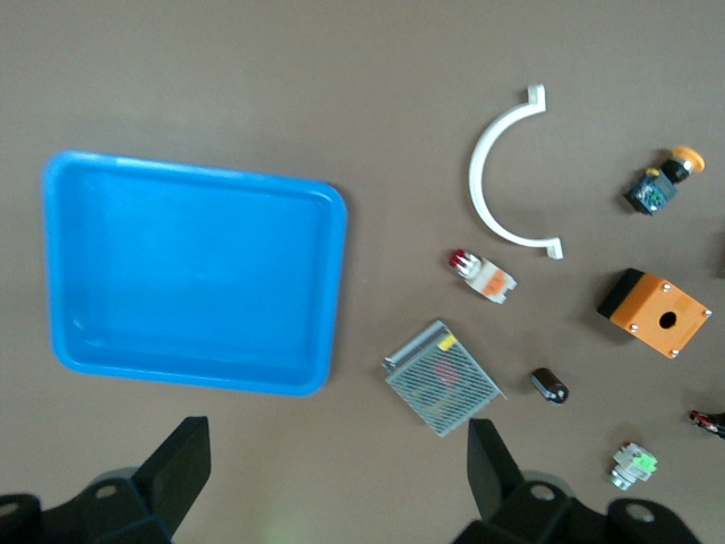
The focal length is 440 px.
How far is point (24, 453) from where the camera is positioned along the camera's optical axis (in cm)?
59.1

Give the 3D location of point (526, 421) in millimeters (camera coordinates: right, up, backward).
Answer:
(222, -200, -605)

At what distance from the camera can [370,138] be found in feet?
1.66

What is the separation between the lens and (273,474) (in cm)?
61.2

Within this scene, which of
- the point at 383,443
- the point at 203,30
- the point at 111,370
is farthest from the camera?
the point at 383,443

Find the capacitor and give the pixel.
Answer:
(549,385)

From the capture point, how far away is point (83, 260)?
52.6cm

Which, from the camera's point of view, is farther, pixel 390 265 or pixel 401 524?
pixel 401 524

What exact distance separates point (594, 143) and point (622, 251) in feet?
0.46

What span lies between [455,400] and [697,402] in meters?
0.36

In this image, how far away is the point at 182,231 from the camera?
0.52m

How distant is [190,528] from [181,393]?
0.713 ft

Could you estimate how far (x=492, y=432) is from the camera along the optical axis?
0.14 m

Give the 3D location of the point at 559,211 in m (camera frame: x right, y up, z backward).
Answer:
(0.236, 0.080, -0.535)

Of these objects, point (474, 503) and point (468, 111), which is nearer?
point (468, 111)

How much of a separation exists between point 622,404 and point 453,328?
0.27 meters

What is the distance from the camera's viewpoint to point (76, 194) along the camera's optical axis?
50.3 centimetres

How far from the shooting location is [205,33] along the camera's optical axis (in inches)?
18.62
